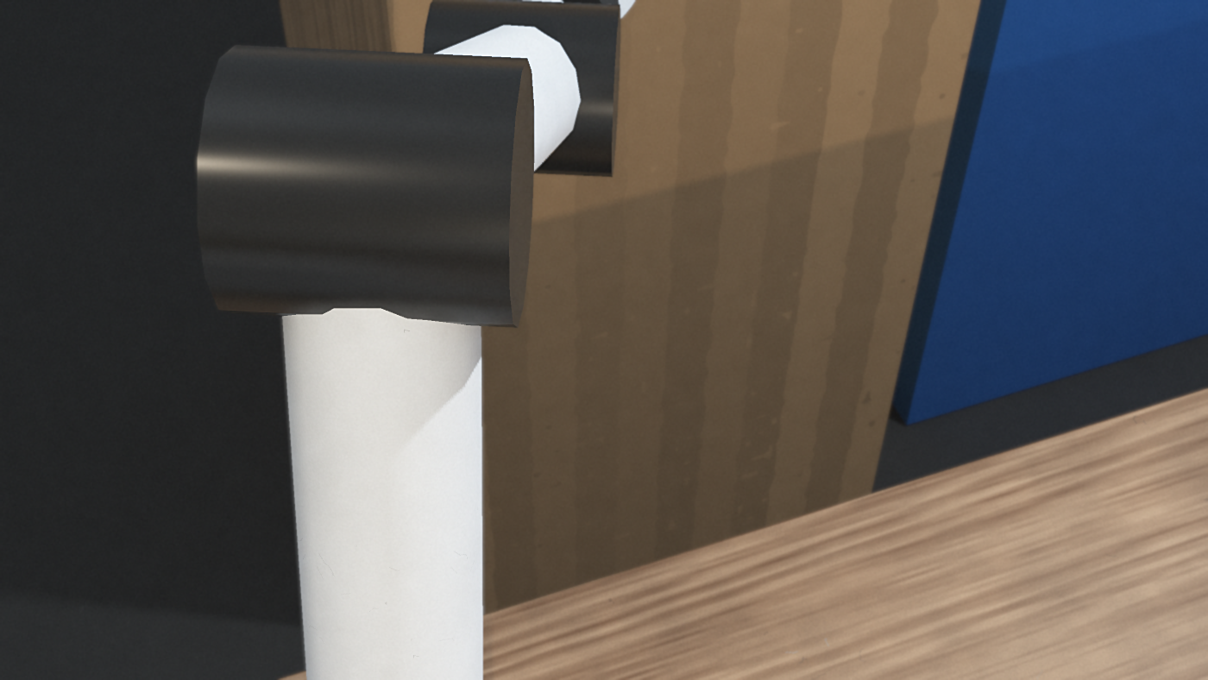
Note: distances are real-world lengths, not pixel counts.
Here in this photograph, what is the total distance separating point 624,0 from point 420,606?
0.512m

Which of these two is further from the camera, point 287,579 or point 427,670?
point 287,579

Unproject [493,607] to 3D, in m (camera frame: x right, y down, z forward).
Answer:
(-0.120, 0.292, 1.761)

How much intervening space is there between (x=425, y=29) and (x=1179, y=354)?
1.650 meters

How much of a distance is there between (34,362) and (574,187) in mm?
1002

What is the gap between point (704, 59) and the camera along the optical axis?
1300 mm

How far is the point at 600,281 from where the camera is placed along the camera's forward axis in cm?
144.5

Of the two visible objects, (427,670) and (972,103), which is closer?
(427,670)

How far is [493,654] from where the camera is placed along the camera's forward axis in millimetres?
746

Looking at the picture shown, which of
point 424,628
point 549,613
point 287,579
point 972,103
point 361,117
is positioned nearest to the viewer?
point 361,117

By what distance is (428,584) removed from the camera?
1.520 feet

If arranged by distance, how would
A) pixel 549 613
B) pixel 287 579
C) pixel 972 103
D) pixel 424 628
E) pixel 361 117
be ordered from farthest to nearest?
pixel 287 579, pixel 972 103, pixel 549 613, pixel 424 628, pixel 361 117

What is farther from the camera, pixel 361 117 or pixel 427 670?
pixel 427 670

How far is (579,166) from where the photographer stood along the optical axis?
0.671 meters

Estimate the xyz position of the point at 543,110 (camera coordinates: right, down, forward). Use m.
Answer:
(-0.021, -0.078, 0.553)

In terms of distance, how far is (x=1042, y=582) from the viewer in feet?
2.546

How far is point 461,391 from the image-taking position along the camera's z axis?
444 millimetres

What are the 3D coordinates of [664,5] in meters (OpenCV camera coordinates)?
(0.047, -0.258, 1.245)

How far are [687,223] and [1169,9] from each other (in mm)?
574

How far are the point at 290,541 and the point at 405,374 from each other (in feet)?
4.888

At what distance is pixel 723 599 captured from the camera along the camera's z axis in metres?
0.768

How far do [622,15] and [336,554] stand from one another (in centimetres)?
50.7

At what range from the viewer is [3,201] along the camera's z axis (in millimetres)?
2250
